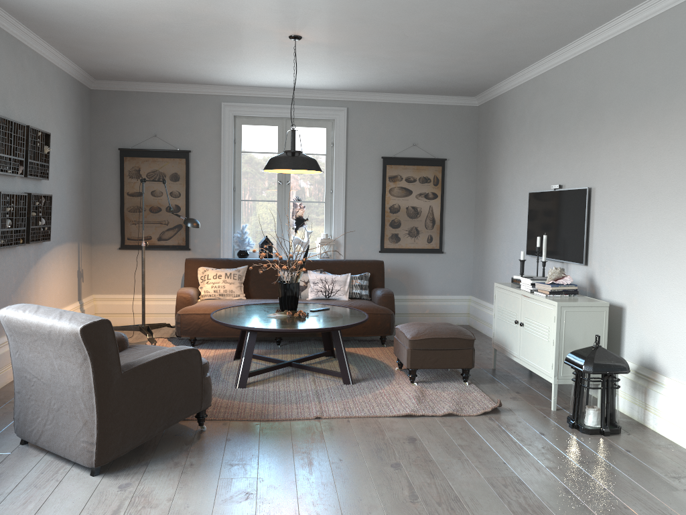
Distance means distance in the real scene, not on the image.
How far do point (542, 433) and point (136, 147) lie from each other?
17.1 ft

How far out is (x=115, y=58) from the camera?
18.2 ft

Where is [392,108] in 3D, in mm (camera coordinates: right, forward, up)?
(590, 7023, 1717)

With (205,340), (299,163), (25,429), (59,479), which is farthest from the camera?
(205,340)

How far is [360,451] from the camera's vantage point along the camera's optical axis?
3.34 m

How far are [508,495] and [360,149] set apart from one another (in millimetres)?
4832

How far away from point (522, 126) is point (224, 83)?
127 inches

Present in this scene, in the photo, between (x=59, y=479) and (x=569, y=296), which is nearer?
(x=59, y=479)

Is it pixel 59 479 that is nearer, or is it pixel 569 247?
pixel 59 479

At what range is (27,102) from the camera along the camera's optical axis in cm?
490

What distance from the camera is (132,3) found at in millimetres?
4063

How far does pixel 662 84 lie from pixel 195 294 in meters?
4.40

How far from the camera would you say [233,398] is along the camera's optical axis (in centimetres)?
421

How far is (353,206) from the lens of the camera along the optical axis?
23.1 ft

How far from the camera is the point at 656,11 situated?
382cm

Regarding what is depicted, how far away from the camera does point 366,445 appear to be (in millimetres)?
3428

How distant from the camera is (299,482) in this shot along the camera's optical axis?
294 cm

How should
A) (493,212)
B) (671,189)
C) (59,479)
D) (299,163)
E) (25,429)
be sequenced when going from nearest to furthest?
(59,479), (25,429), (671,189), (299,163), (493,212)

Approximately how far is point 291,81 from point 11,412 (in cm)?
416

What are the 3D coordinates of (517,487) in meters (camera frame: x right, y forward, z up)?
(0.86, 2.93, -1.16)

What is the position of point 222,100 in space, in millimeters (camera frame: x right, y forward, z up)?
(-1372, 6778, 1748)

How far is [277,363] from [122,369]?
6.76ft

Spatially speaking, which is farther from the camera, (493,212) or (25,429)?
(493,212)
